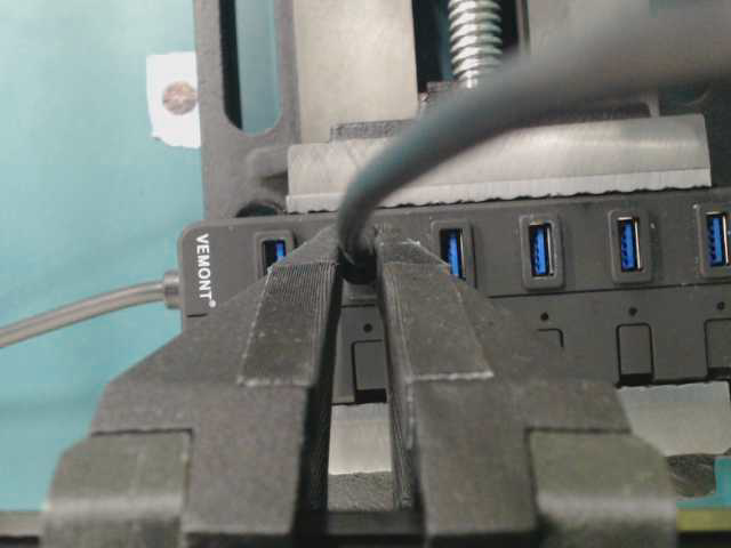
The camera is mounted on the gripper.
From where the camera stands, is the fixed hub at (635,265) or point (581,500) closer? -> point (581,500)
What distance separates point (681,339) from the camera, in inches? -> about 6.8 in
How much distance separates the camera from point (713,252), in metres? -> about 0.175 m
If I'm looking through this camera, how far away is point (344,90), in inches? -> about 8.0 in
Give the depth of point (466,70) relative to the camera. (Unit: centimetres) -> about 18.9 cm
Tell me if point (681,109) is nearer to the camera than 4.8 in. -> no
